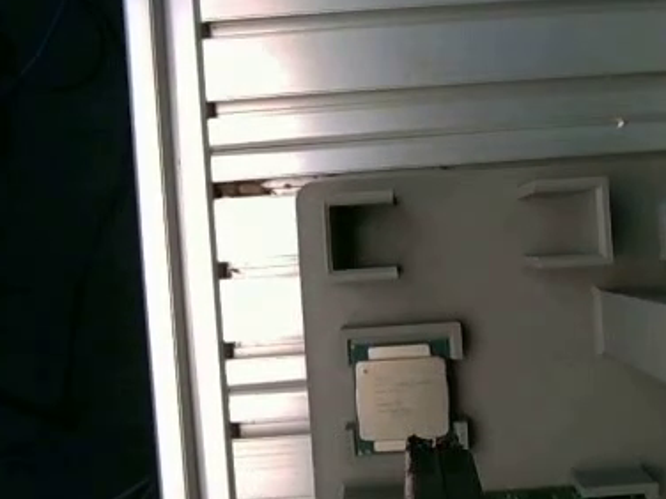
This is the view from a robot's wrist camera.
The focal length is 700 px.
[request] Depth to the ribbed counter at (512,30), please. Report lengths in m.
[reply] 0.338 m
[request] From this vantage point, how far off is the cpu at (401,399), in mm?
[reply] 325 mm
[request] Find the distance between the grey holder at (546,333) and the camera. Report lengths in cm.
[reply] 33.3 cm
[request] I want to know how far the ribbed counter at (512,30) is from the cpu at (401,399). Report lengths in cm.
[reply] 18.7 cm
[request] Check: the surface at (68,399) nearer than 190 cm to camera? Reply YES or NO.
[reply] YES
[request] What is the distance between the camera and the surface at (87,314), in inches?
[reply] 48.0 in
